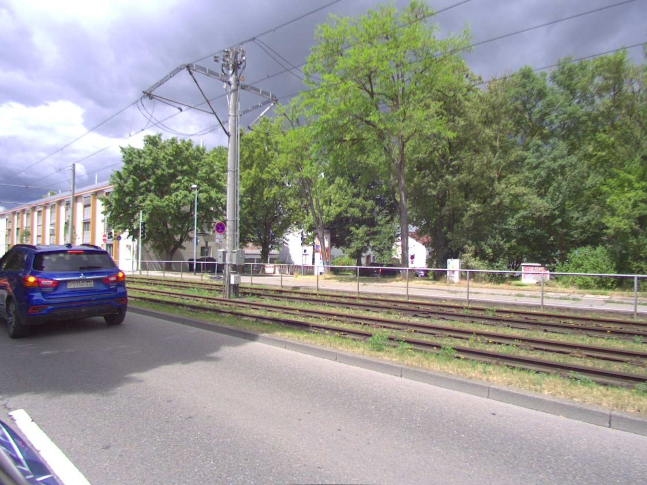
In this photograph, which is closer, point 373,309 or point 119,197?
point 373,309

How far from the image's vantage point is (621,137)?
67.4ft

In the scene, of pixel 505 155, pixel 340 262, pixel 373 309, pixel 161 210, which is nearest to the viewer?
pixel 373 309

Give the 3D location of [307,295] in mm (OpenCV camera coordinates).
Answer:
(-582, 1858, 14682)

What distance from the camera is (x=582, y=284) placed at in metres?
19.5

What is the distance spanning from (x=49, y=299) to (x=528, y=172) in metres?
22.5

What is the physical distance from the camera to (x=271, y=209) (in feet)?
144

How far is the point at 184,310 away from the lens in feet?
35.8

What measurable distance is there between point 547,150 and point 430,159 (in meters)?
12.9

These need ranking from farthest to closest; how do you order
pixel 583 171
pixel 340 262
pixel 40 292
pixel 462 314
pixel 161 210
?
pixel 340 262 > pixel 161 210 > pixel 583 171 > pixel 462 314 > pixel 40 292

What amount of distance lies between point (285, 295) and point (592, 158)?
20.2m

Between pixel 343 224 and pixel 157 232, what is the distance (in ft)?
55.8

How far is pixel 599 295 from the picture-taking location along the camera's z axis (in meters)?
15.5

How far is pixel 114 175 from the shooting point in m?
33.8

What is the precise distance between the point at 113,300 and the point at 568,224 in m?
22.0

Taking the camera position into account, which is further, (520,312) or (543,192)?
(543,192)

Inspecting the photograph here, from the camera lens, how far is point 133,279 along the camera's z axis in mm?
7469

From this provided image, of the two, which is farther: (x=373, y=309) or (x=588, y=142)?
(x=588, y=142)

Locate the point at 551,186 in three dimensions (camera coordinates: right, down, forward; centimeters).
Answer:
(1256, -301, 2199)

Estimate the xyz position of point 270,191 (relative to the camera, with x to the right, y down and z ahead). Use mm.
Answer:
(-5897, -5566, 45253)

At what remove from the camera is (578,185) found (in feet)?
70.1

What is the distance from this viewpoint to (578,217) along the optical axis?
24.0m

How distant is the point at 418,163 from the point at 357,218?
6666 mm
